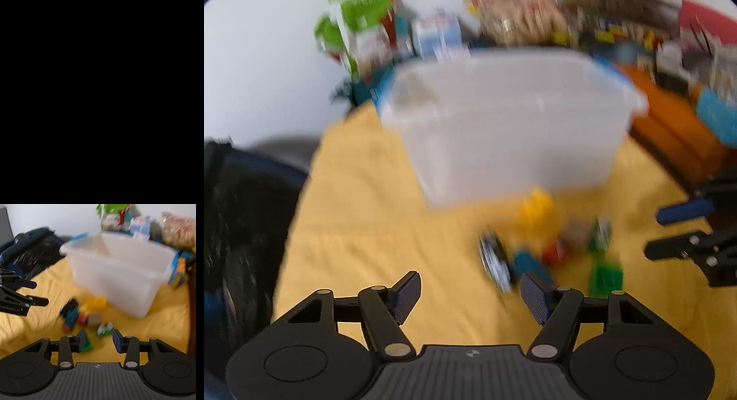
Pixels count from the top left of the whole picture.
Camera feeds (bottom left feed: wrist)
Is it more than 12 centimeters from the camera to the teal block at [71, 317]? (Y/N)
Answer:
Y
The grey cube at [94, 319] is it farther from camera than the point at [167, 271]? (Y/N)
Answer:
Y
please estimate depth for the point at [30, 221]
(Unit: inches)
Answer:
In this image, the depth of the point at [30, 221] is roughly 35.3 inches.
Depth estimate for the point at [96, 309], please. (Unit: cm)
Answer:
The point at [96, 309] lies at roughly 28.3 centimeters from the camera.
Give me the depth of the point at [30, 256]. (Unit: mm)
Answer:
The point at [30, 256] is at a depth of 779 millimeters.
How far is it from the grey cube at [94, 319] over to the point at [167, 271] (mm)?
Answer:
The distance separating the grey cube at [94, 319] and the point at [167, 271] is roughly 174 millimeters.
